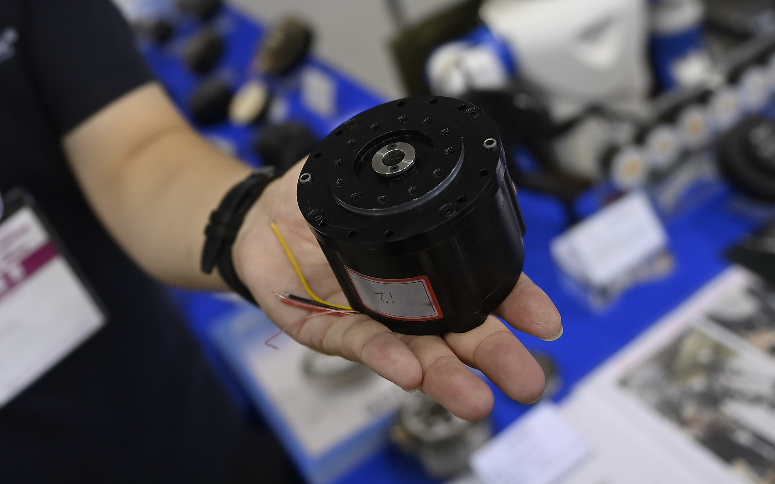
[INFO] estimated width of the blurred black rubber part near (x=284, y=145) (inches): 2
[INFO] the blurred machine part in background near (x=437, y=436) depth value (inches): 20
[INFO] estimated 3D distance, the blurred black rubber part near (x=284, y=145) to the blurred machine part in background near (x=437, y=436) (inches): 14
